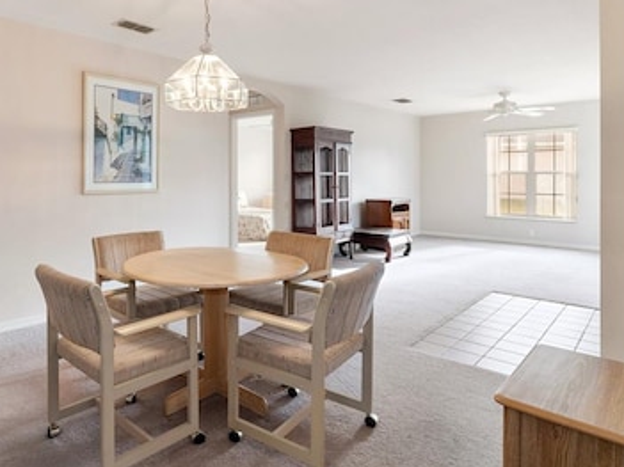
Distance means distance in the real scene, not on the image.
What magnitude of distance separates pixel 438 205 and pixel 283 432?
7797 mm

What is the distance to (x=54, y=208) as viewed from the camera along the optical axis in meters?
3.38

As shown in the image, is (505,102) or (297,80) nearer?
(297,80)

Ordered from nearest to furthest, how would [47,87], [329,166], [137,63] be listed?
[47,87], [137,63], [329,166]

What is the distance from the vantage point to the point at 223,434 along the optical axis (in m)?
2.22

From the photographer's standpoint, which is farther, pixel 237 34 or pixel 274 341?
pixel 237 34

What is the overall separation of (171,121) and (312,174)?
7.35 ft

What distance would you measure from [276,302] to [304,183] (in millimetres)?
3660

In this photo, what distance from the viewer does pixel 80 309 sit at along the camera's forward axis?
163cm

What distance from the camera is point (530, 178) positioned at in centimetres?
848

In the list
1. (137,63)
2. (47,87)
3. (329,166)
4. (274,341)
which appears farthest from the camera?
(329,166)

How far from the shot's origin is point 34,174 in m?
3.21

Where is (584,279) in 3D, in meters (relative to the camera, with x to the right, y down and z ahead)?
(3.01, 0.46, 5.97)

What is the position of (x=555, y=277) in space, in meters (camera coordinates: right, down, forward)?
(2.74, 0.45, 6.03)

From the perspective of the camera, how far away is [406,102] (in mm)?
7373

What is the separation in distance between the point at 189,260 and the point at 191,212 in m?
2.13

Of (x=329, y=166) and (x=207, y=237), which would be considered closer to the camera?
(x=207, y=237)

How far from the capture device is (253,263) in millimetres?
2541

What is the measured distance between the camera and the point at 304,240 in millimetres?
2986

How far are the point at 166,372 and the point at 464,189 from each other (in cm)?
796

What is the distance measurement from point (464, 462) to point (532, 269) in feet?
15.7

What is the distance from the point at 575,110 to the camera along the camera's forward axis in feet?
25.7

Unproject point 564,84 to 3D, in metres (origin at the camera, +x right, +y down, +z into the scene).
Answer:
(3.14, -1.97, 6.30)
